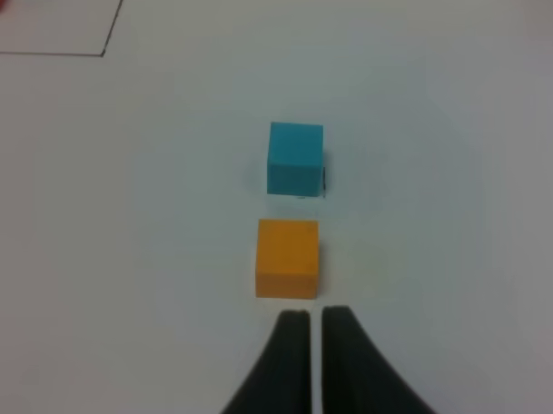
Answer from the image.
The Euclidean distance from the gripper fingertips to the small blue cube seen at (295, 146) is 299mm.
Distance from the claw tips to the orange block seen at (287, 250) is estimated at 240mm.
